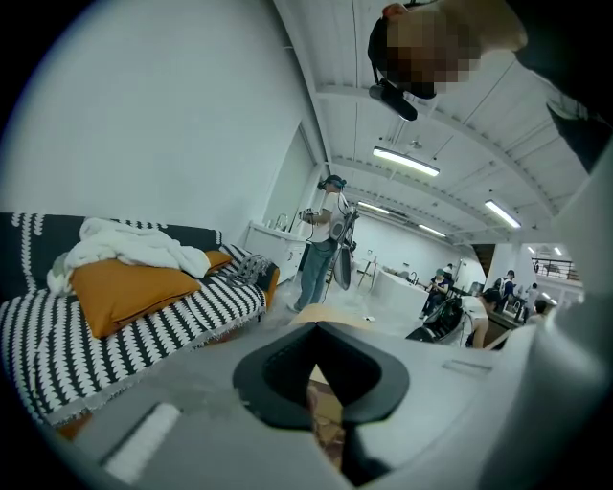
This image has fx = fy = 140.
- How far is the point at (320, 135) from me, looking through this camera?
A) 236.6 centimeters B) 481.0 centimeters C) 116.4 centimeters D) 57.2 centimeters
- A
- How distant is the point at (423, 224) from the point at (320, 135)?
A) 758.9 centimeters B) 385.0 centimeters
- B
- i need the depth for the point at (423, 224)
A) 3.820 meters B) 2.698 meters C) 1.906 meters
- A
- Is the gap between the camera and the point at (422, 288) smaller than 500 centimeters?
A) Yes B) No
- A
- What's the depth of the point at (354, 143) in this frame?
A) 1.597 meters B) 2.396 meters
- B
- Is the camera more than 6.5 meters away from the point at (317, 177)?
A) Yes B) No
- B
